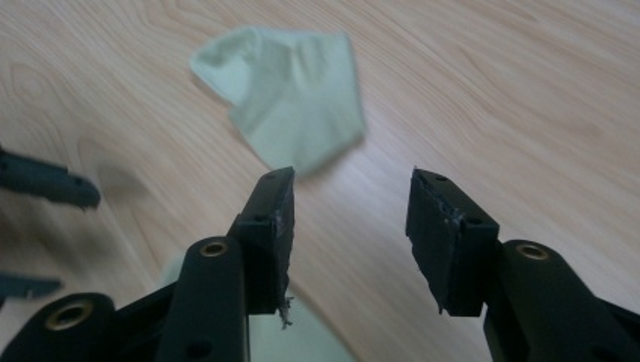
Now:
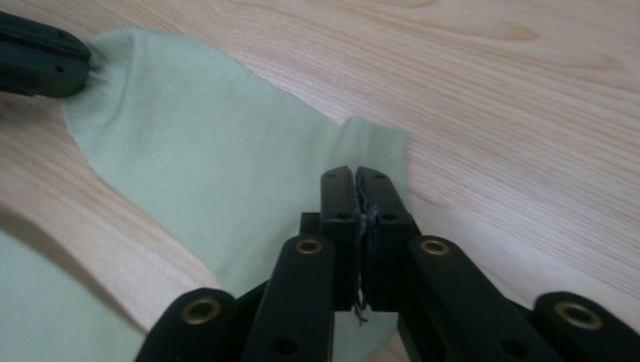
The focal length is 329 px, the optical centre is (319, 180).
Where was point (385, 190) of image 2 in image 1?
on the gripper
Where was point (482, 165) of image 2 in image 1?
out of view
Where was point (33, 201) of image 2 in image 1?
[307, 275]
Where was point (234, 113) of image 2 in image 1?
hidden
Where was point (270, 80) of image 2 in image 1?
[518, 217]
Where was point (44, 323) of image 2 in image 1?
out of view
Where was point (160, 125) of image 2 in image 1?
hidden
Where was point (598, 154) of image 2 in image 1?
out of view
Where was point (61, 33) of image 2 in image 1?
moved
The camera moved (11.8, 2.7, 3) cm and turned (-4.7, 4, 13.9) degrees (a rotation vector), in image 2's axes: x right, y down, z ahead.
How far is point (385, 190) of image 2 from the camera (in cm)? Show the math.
Same point in image 1: it moves with the camera, so can't triangulate
Depth ~ 9.1 cm
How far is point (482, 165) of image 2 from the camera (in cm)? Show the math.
Same point in image 1: out of view, so can't triangulate
Depth ~ 13.5 cm
